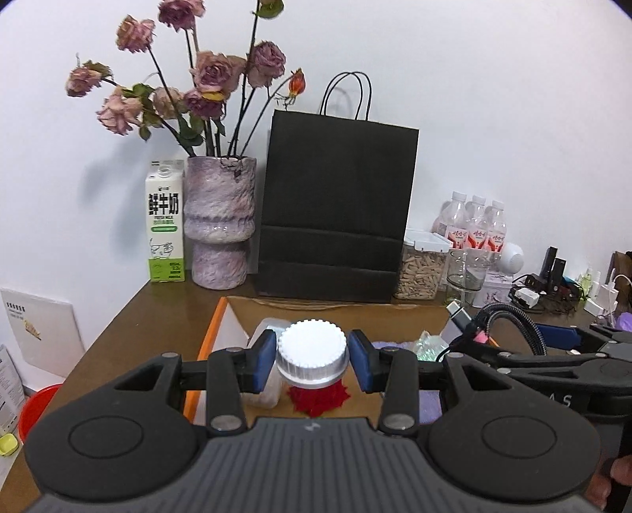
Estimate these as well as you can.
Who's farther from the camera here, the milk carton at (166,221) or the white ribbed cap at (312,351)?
the milk carton
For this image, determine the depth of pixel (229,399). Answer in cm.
7.0 cm
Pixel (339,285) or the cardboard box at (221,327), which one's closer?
the cardboard box at (221,327)
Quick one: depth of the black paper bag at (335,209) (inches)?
19.5 in
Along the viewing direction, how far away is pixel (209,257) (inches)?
20.0 in
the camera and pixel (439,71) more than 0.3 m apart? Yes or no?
yes
